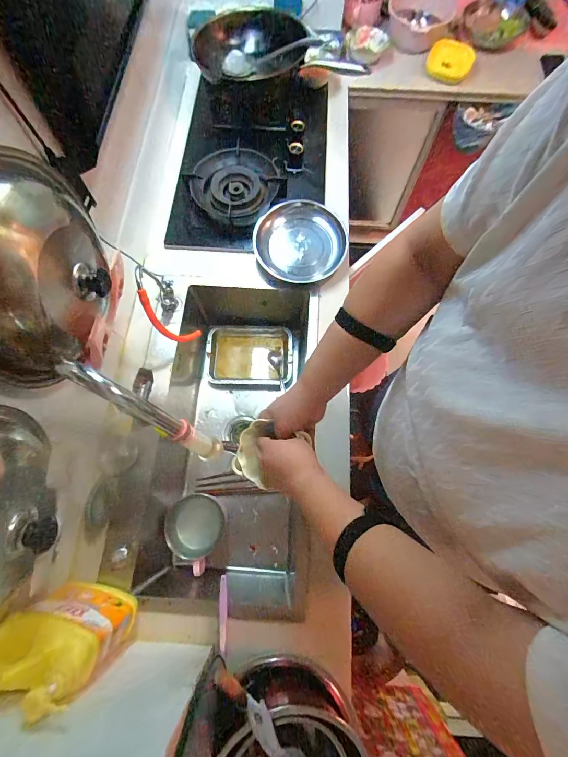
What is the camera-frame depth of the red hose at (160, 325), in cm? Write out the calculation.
Edge pixels: (137, 290), (200, 337)
True size parallel to the image plane: about 16.0 cm
Apparent size = sqrt((200 - 137)^2 + (337 - 290)^2) = 79 px
Focal length: about 330 px
Depth = focal length * true size / apparent size = 330 * 16.0 / 79 = 66.8 cm
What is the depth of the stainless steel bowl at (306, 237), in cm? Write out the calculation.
Edge pixels: (252, 242), (348, 242)
True size parallel to the image plane: about 25.3 cm
Apparent size = 348 - 252 = 96 px
Depth = focal length * true size / apparent size = 330 * 25.3 / 96 = 87.0 cm
